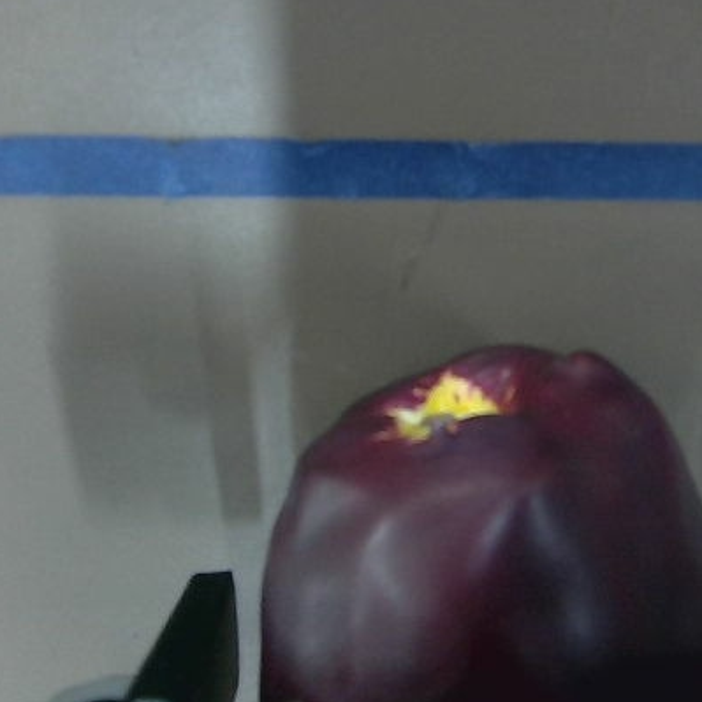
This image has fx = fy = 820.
the dark maroon apple distance (gripper tips) ... 2.3 inches
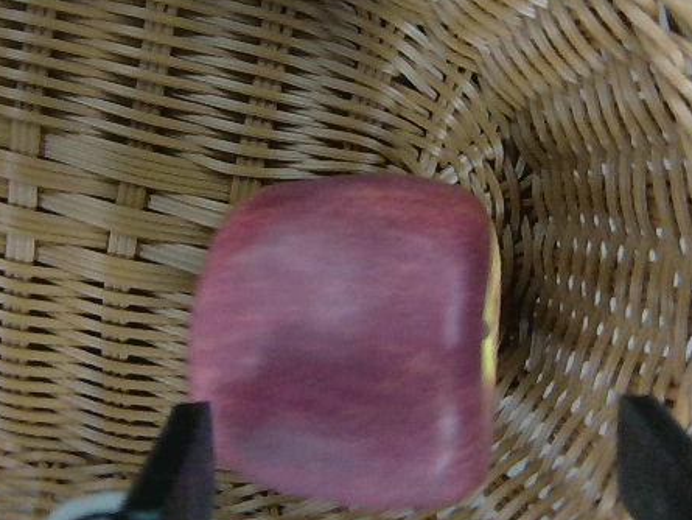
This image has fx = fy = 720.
the dark maroon apple distance (gripper tips) ... 1.1 inches
